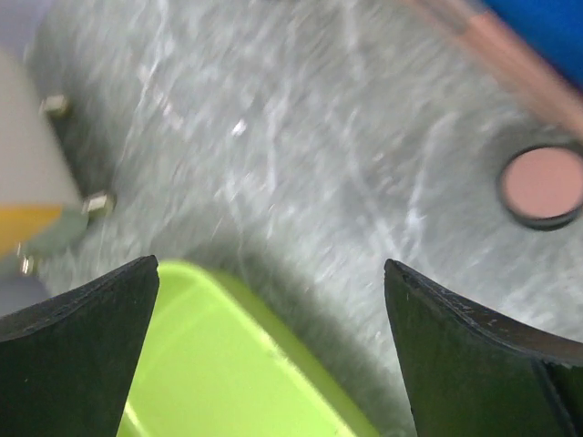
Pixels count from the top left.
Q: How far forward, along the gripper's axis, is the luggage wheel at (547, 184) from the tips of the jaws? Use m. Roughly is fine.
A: 0.10
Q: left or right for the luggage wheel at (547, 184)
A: right
